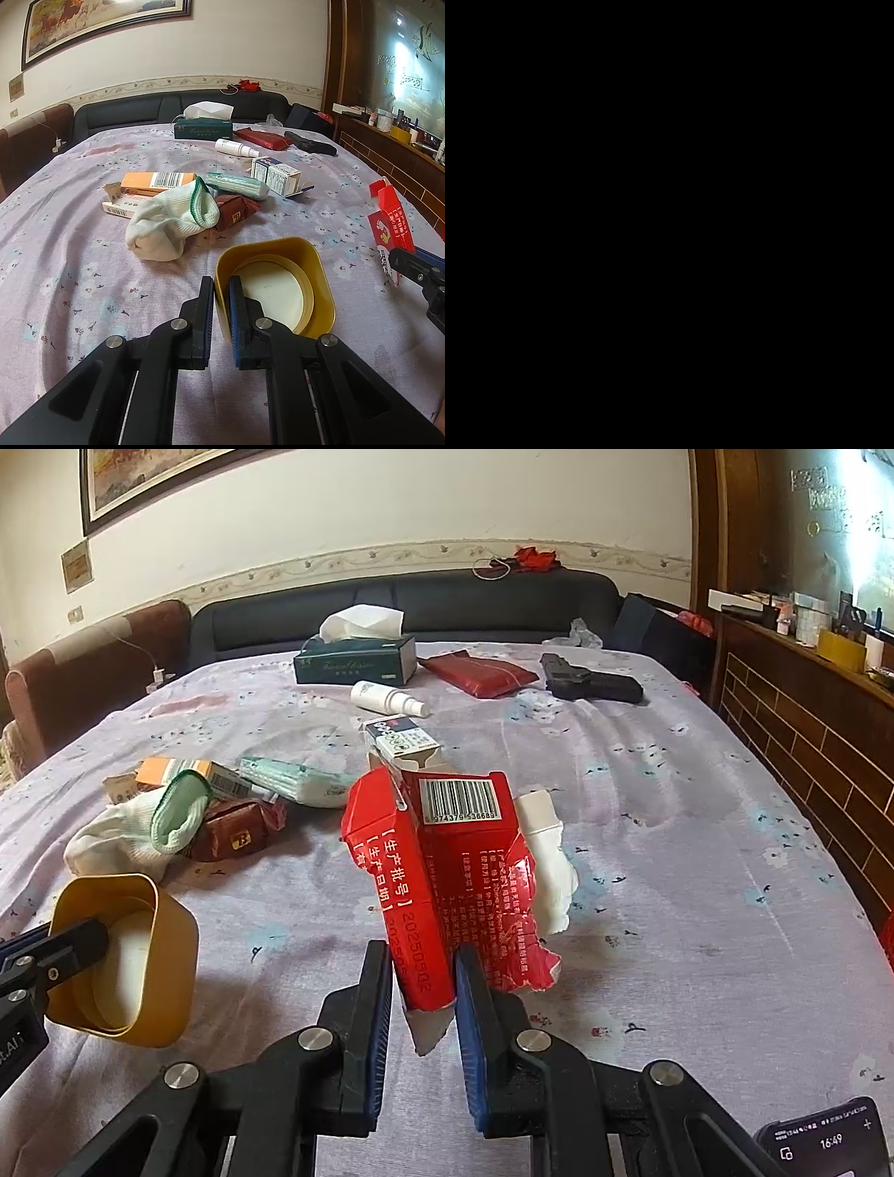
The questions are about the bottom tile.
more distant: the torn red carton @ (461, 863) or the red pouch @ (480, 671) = The red pouch
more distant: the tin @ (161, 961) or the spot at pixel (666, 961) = The spot at pixel (666, 961)
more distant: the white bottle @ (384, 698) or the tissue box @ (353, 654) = The tissue box
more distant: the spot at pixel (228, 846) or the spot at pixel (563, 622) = The spot at pixel (563, 622)
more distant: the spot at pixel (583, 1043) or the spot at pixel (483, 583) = The spot at pixel (483, 583)
